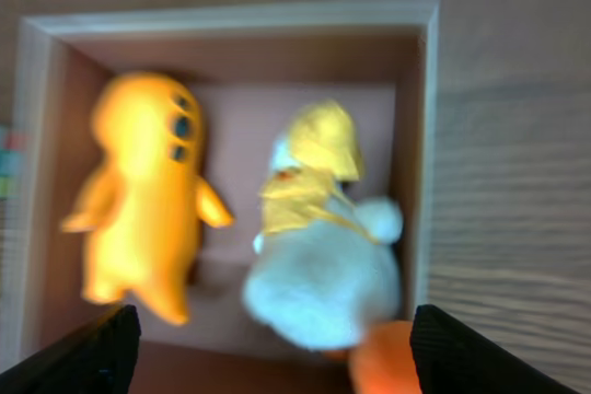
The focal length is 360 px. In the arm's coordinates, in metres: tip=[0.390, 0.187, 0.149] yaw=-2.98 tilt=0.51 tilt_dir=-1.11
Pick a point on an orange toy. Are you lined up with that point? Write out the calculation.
Orange toy: at (147, 196)
Going straight down, the gripper lands at: (294, 280)
Error right in the image ≈ -0.085 m
Error up in the image ≈ 0.040 m
Image right, in the arm's axes = (cos(yaw), sin(yaw)) = (cos(-2.98), sin(-2.98)) = (-0.987, -0.161)
Image up, in the arm's axes = (-sin(yaw), cos(yaw)) = (0.161, -0.987)
Move = error right × image right + error up × image up = -0.085 × (-0.987, -0.161) + 0.040 × (0.161, -0.987) = (0.090, -0.026) m
Goal = tip + move = (0.390, 0.187) + (0.090, -0.026) = (0.480, 0.161) m
Length of the move = √(0.090² + (-0.026)²) = 0.094 m
Lined up (within 0.02 m)? 0.094 ≥ 0.02, so no
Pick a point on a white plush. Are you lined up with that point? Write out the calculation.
White plush: at (322, 290)
Going straight down, the gripper lands at: (294, 280)
Error right in the image ≈ 0.013 m
Error up in the image ≈ -0.004 m
Image right, in the arm's axes = (cos(yaw), sin(yaw)) = (cos(-2.98), sin(-2.98)) = (-0.987, -0.161)
Image up, in the arm's axes = (-sin(yaw), cos(yaw)) = (0.161, -0.987)
Move = error right × image right + error up × image up = 0.013 × (-0.987, -0.161) + (-0.004) × (0.161, -0.987) = (-0.013, 0.002) m
Goal = tip + move = (0.390, 0.187) + (-0.013, 0.002) = (0.377, 0.189) m
Length of the move = √((-0.013)² + 0.002²) = 0.013 m
Lined up (within 0.02 m)? 0.013 < 0.02, so yes
